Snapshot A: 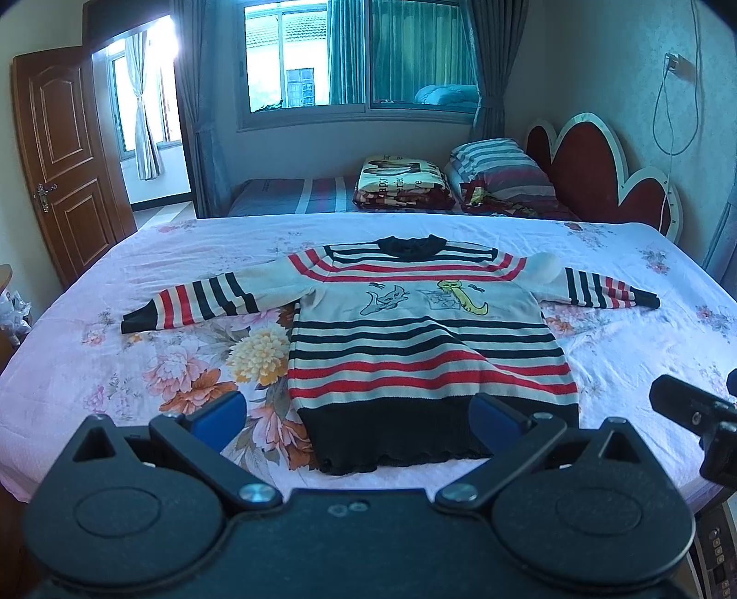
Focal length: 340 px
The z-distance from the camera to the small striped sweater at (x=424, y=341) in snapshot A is 0.49 metres.
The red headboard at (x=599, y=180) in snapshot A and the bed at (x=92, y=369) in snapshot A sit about 2.08 metres from each other.
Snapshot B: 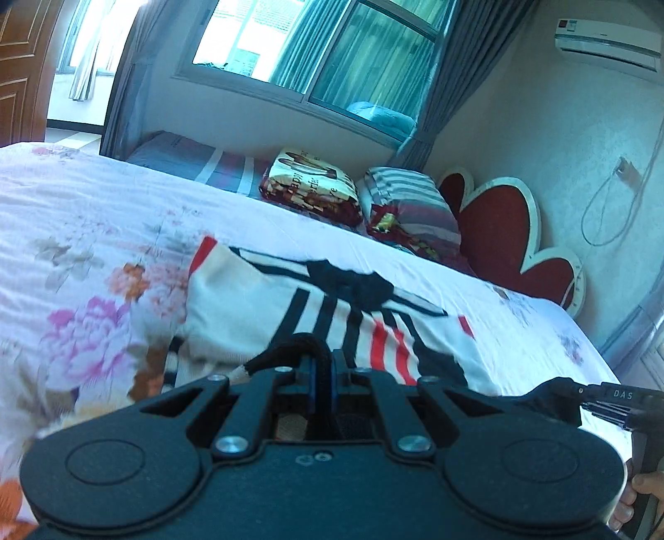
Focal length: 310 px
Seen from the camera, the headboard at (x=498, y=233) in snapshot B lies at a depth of 1.55 metres.
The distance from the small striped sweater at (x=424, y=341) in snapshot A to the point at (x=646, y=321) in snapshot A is 0.51 metres.
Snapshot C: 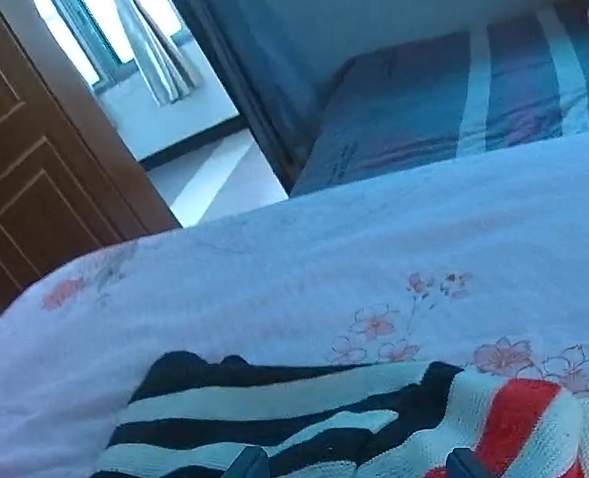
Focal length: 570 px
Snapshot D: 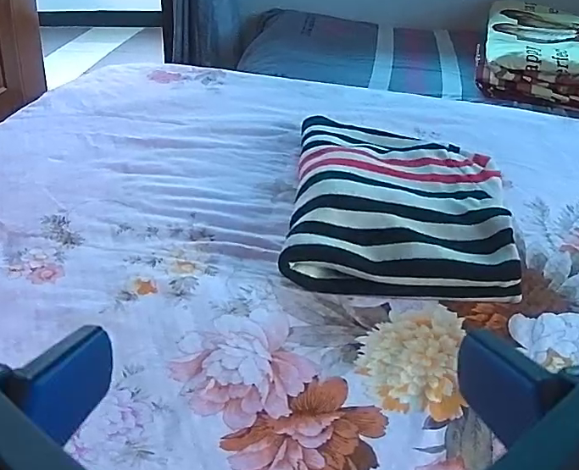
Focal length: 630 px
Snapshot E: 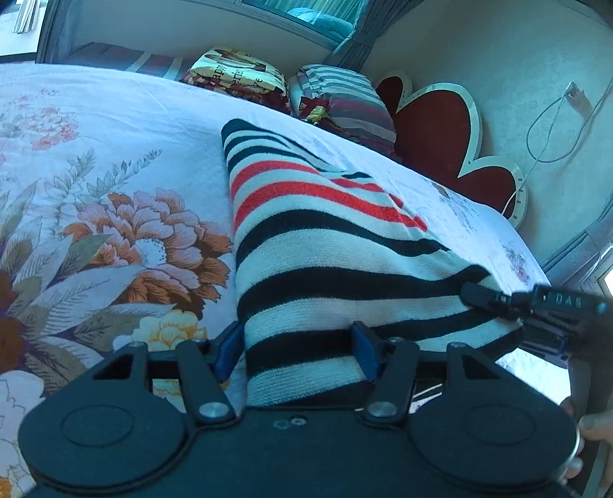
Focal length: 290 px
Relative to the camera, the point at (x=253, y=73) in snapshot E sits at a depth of 1.08 metres.
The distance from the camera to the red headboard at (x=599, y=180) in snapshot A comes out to 1.36 metres.
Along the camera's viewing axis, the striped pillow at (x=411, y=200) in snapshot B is 1.54 metres out.
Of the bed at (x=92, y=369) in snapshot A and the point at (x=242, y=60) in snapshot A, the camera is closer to the bed at (x=92, y=369) in snapshot A.
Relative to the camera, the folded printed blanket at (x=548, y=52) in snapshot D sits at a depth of 1.57 metres.
